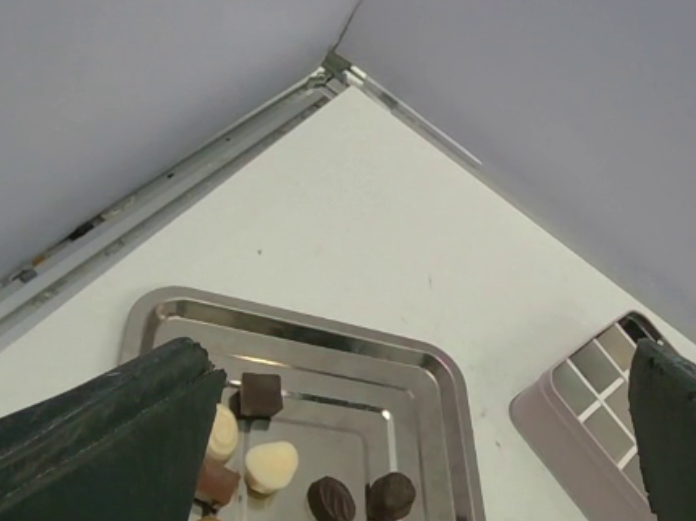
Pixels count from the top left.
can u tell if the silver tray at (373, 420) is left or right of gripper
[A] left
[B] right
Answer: [A]
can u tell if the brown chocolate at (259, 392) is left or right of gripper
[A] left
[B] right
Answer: [A]
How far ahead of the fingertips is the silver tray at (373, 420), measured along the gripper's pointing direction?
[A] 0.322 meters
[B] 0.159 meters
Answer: [B]
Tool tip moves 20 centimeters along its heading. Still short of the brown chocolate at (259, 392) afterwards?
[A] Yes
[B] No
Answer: [B]
